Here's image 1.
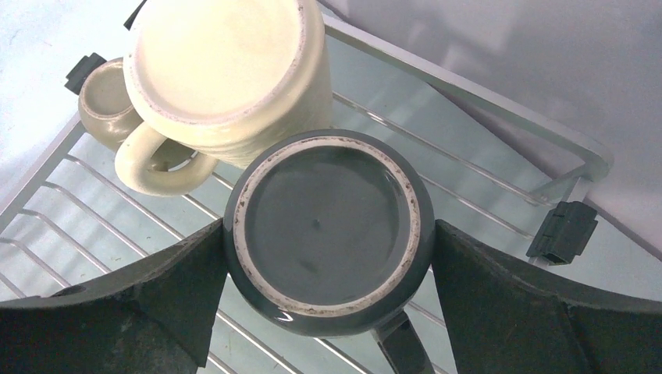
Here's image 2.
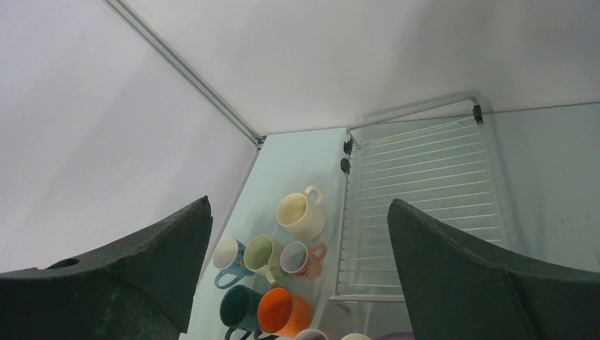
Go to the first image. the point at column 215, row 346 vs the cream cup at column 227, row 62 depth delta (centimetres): 9.5
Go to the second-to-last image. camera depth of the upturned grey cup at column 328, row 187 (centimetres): 12.9
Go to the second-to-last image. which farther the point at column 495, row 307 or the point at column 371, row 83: point at column 371, row 83
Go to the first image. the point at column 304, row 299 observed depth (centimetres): 11.4
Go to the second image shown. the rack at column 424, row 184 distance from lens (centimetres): 68.5
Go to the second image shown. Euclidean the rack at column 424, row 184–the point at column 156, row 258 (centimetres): 67.3
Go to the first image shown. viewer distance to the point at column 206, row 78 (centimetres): 15.4
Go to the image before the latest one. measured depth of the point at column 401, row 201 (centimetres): 12.4
